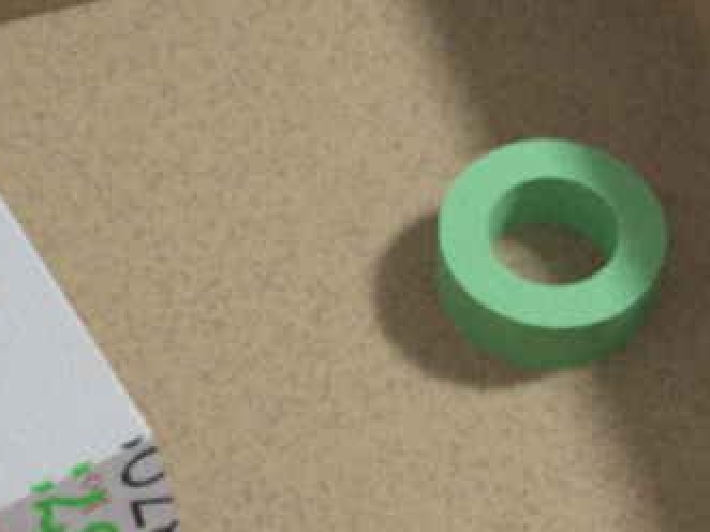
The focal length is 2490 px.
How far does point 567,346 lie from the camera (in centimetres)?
59.0

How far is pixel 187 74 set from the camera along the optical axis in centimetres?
64.7

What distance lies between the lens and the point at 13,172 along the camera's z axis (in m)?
0.629

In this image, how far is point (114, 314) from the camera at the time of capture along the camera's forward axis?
60.6 cm

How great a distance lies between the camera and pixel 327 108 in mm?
642

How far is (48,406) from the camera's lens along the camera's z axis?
466mm

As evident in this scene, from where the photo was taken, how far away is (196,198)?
24.61 inches

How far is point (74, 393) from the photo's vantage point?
46.7 cm
